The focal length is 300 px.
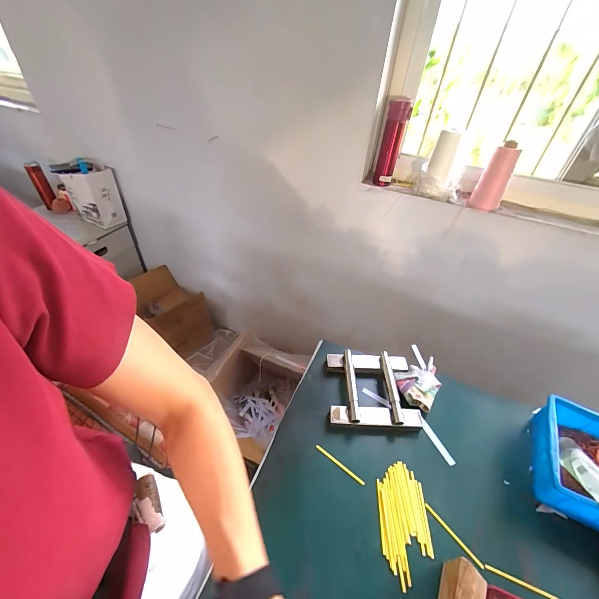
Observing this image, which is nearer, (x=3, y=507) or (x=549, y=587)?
(x=3, y=507)

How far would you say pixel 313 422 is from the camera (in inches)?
24.66

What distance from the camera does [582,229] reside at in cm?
78.1

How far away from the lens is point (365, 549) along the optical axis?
477mm

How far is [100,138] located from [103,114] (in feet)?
0.313

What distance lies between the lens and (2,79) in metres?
1.264

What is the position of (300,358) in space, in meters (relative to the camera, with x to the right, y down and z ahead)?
(0.003, 0.233, 1.164)

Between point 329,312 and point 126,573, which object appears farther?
point 329,312

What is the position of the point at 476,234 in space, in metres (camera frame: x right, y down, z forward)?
(0.523, -0.192, 0.878)

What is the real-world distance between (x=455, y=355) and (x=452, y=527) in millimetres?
713

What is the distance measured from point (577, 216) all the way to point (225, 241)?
120.4cm

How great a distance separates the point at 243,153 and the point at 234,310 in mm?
765

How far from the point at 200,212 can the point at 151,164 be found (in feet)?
0.846

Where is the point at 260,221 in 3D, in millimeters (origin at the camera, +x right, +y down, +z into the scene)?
(-156, -308, 1173)

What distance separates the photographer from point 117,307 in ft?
0.784

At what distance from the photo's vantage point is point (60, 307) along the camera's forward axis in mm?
195

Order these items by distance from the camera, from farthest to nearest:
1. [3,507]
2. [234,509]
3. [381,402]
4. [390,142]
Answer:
[390,142]
[381,402]
[234,509]
[3,507]

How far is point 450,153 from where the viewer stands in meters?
0.807

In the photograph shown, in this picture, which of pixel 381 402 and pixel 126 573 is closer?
pixel 126 573

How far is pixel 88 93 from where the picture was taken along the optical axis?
112.5cm

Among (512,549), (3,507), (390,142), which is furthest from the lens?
(390,142)

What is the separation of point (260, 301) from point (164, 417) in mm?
1137

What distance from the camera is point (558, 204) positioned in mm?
834
